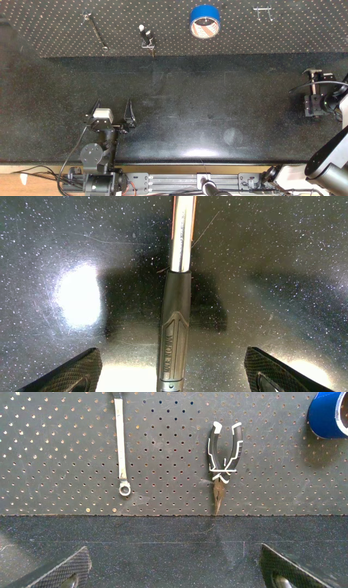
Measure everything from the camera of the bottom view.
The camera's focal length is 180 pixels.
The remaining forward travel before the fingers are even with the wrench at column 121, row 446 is 8.9 inches.
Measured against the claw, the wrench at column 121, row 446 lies left.
